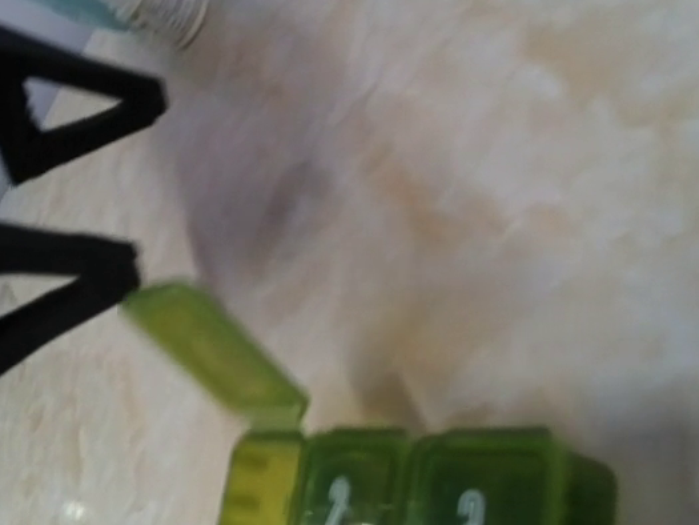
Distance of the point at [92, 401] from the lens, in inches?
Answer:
around 11.3 in
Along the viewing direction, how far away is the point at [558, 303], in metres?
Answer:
around 0.129 m
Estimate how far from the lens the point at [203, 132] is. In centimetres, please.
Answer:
around 29.2 cm
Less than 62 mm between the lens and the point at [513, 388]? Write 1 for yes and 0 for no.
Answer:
0
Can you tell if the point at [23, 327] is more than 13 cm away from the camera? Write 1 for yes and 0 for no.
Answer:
1
